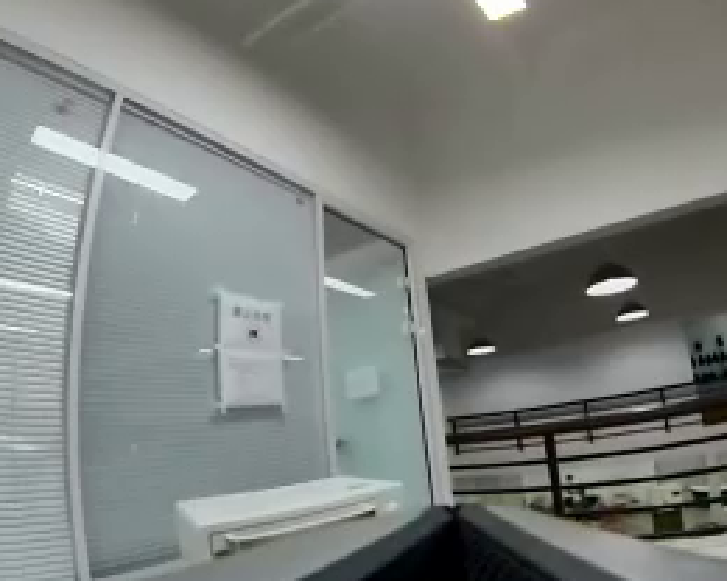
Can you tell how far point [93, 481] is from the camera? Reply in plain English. 110 cm or so.
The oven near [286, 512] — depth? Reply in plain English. I'd say 68 cm.
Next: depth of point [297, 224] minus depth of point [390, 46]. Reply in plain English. Close to -61 cm.
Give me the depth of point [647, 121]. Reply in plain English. That's 212 cm.
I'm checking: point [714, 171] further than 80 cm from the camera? Yes.
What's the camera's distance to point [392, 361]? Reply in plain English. I'd estimate 254 cm.
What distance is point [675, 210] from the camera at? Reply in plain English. It's about 197 cm away.
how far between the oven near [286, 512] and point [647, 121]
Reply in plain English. The distance is about 275 cm.
